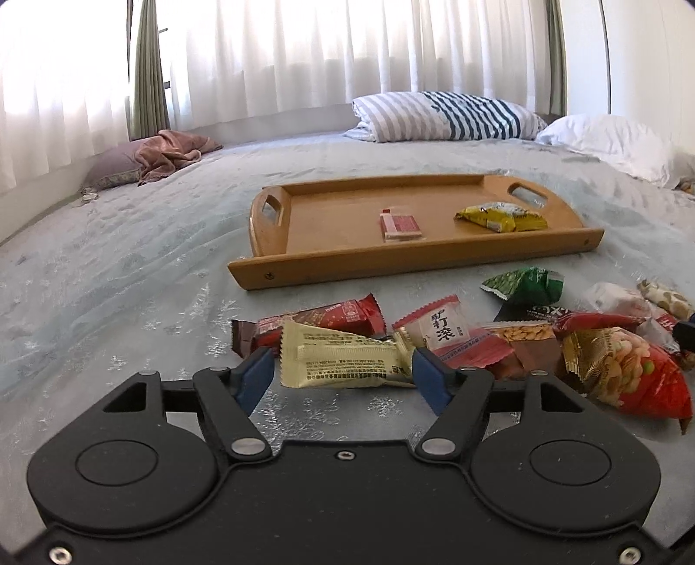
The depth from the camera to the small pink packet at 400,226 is 0.317 m.
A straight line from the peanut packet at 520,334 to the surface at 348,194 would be 0.339 m long.
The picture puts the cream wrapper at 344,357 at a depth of 0.153 m.
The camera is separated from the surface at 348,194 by 0.451 m.
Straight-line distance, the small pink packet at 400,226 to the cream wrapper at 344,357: 0.193 m.
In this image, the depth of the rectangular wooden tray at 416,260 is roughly 0.260 m.
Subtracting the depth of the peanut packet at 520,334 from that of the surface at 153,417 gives -0.095 m.
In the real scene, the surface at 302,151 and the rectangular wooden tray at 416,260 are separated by 0.862 m, point to point.
